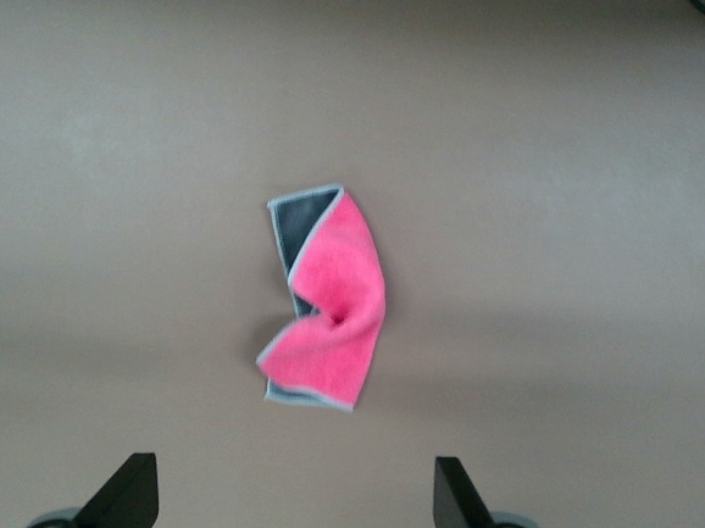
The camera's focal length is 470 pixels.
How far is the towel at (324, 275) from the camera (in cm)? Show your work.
True size ≈ 23.7 cm
Edge pixels: (316, 405), (331, 185)
Size in pixels = sqrt((331 - 316)^2 + (405 - 185)^2) = 221 px
Distance = focal length * true size / size in pixels = 470 * 23.7 / 221 = 50.4 cm
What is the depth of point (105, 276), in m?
0.495
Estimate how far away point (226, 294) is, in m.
0.501
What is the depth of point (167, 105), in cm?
46.9
